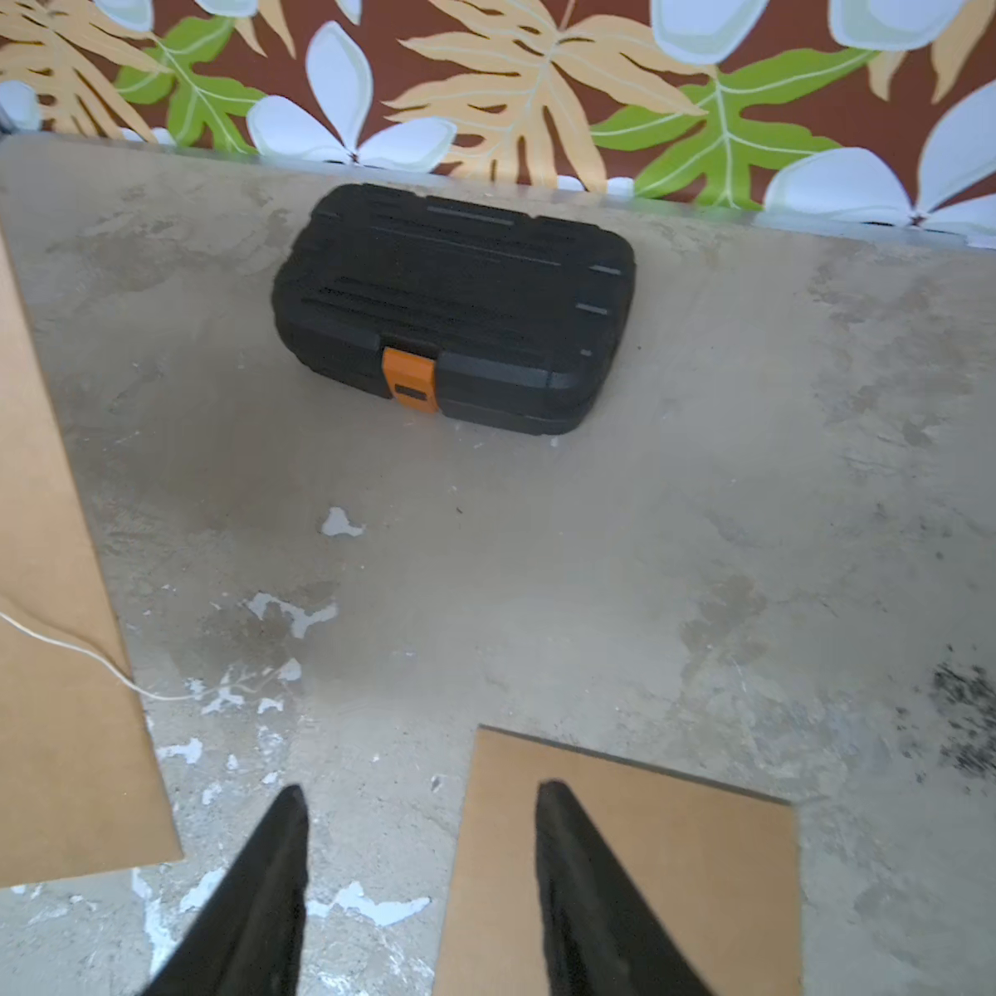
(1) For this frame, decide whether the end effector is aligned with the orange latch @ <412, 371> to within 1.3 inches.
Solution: yes
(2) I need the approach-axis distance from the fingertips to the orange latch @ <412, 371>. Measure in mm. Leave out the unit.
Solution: 317
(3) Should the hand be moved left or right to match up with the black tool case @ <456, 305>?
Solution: right
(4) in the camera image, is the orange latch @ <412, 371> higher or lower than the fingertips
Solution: higher
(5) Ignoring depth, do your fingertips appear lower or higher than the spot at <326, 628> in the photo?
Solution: lower
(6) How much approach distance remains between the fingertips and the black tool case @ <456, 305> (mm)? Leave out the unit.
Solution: 338
